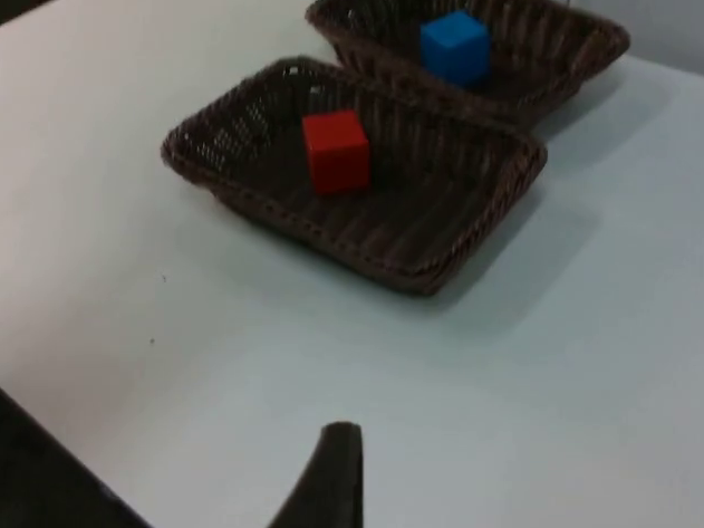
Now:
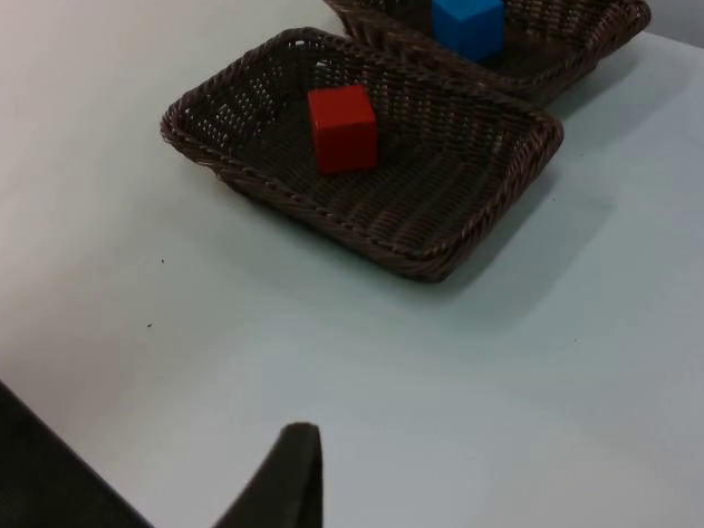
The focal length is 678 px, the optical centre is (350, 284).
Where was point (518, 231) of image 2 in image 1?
[506, 247]
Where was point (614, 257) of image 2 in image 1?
[598, 271]
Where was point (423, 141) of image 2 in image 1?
[414, 162]
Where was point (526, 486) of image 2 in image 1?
[516, 490]
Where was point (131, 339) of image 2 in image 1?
[133, 356]
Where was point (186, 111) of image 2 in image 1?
[186, 136]
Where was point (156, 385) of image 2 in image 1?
[158, 399]
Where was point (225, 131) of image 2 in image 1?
[223, 154]
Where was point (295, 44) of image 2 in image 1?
[289, 71]
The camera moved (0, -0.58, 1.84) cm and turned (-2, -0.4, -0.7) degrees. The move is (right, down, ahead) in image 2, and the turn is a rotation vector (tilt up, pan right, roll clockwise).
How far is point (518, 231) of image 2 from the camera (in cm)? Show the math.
Match in image 1: (506, 247)
Lens distortion: small
Without the rotation = (506, 247) rotated by (2, 0.4, 0.7) degrees = (512, 225)
Shift in x = 512 - 518 = -6 px, too small to triangulate
Depth ≈ 53.6 cm
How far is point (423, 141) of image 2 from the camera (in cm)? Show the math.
Match in image 1: (414, 162)
Lens distortion: small
Without the rotation = (414, 162) rotated by (2, 0.4, 0.7) degrees = (421, 138)
Shift in y = 138 - 141 = -3 px, too small to triangulate
Depth ≈ 59.8 cm
